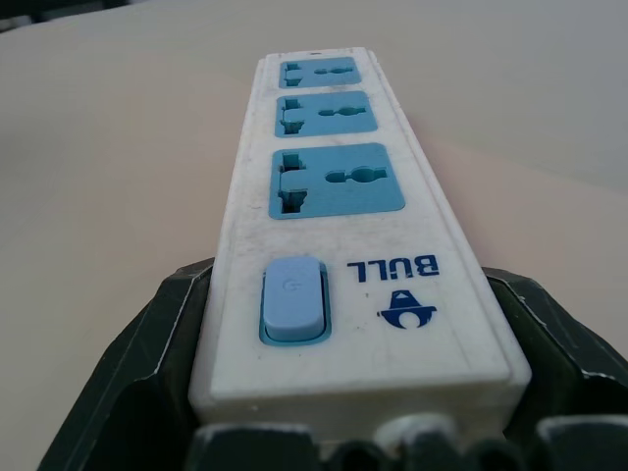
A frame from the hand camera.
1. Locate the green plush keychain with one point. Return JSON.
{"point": null}
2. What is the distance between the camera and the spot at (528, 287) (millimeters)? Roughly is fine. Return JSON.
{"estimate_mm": 73}
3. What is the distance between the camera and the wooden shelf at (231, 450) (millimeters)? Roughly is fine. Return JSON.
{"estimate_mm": null}
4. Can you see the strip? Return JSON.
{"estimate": true}
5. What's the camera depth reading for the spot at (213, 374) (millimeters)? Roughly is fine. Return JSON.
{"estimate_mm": 63}
